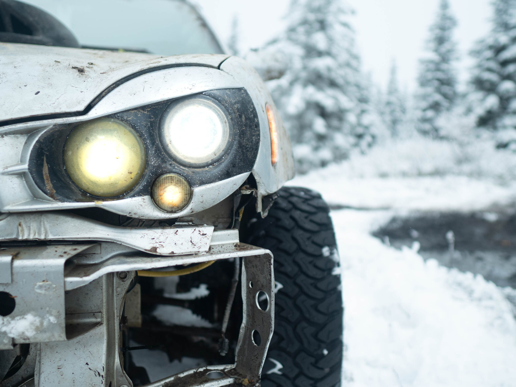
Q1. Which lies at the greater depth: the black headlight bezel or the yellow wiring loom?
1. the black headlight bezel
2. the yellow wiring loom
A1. 2.

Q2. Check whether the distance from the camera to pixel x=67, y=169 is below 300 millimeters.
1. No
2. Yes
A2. 1.

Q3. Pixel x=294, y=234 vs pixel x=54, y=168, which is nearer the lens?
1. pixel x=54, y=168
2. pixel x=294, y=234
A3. 1.

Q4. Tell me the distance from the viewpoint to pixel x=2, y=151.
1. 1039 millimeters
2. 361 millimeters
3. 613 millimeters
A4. 3.

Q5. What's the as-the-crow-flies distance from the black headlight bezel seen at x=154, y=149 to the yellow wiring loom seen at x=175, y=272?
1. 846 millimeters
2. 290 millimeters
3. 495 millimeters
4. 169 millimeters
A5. 2.

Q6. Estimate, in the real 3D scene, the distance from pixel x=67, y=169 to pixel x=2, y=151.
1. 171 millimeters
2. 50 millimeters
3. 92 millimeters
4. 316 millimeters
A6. 3.

